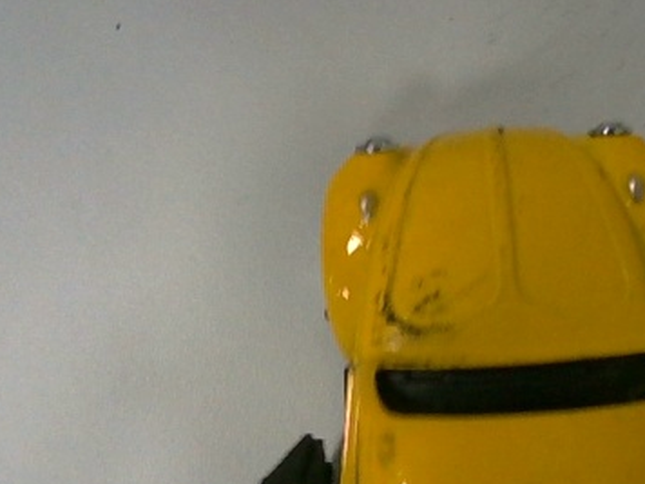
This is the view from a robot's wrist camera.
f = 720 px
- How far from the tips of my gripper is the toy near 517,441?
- 21 mm
